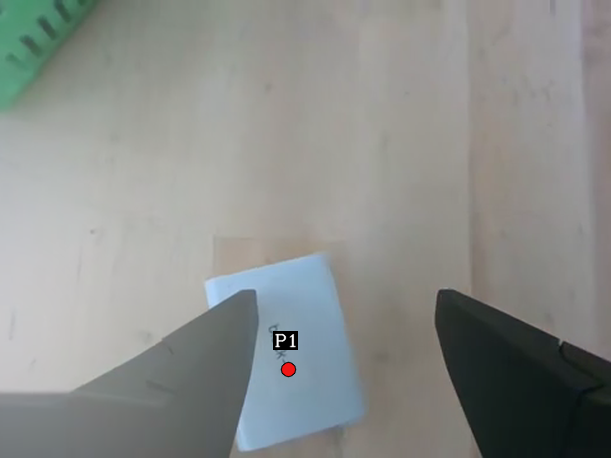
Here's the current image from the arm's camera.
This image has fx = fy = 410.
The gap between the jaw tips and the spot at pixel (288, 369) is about 2.3 centimetres.
